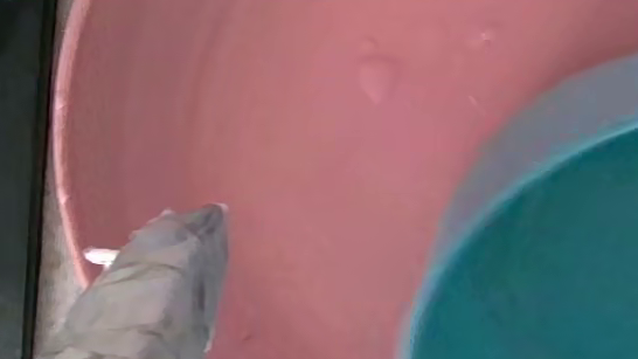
Operator: Determine whether point (512, 123) or point (1, 229) is closer to the camera.
Robot: point (512, 123)
Operator: At what distance from the camera does point (267, 152) appear, in cm?
Robot: 17.9
Operator: Say the depth of point (268, 247). I need it in cm.
Robot: 19.0
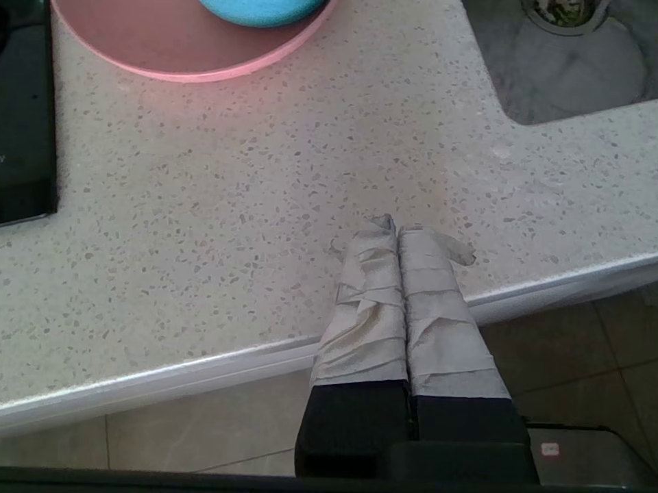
Operator: Determine whether point (525, 55) or point (187, 313) is closer to the camera.
Robot: point (187, 313)
Operator: At what distance from the camera does point (11, 181) appear, in cm?
Robot: 29.1
Operator: Say the depth of point (228, 116). I need it in cm.
Robot: 29.8
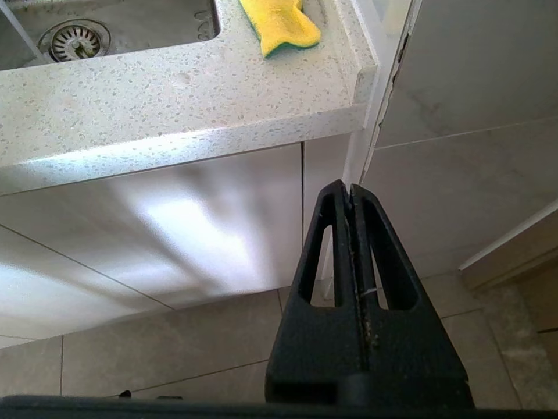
Operator: Determine whether point (344, 37) or point (214, 333) is closer to the camera.
Robot: point (344, 37)
Operator: At what distance from the camera does point (52, 159) appear, in cm?
Robot: 31.1
Operator: Say the depth of point (557, 373). I need it in cm.
Robot: 97.9
